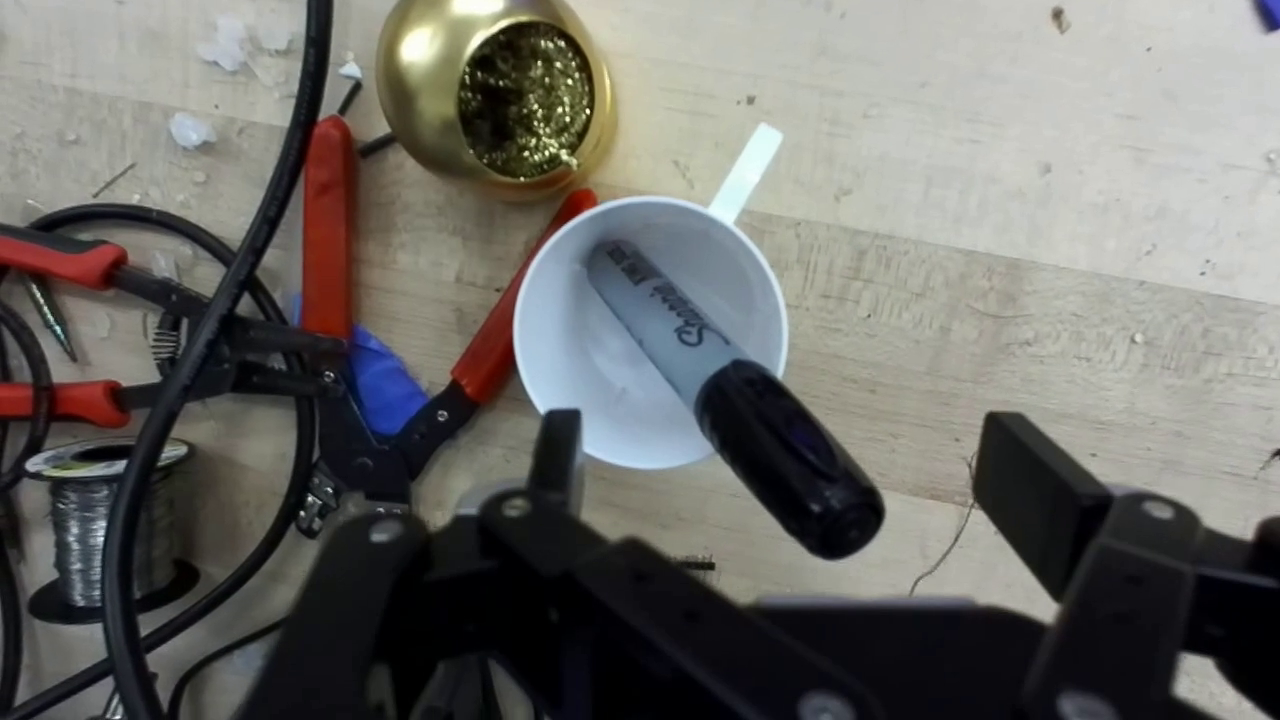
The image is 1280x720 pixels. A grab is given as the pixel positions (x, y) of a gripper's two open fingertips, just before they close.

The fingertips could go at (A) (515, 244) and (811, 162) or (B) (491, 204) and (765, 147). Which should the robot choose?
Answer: A

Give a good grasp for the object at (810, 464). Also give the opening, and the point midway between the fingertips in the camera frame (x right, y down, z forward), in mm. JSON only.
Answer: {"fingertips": [[501, 365], [801, 273]], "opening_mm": 86, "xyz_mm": [1, -11, 200]}

